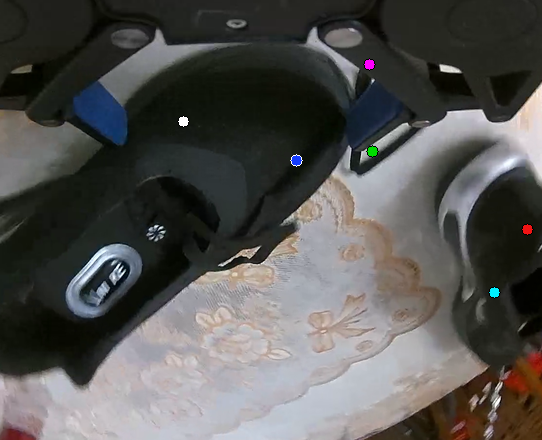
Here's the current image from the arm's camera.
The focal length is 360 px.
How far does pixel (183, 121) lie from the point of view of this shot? Depth: 142 mm.
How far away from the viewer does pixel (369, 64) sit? About 70 mm from the camera.
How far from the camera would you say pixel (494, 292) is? Estimated at 215 mm.
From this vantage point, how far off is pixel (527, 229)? Maybe 179 mm.
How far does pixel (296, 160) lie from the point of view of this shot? The camera is 147 mm from pixel (296, 160).
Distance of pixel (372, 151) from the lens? About 236 mm from the camera.
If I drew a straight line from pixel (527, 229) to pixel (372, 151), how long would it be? It comes to 116 mm.
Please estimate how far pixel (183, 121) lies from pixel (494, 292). 224 mm
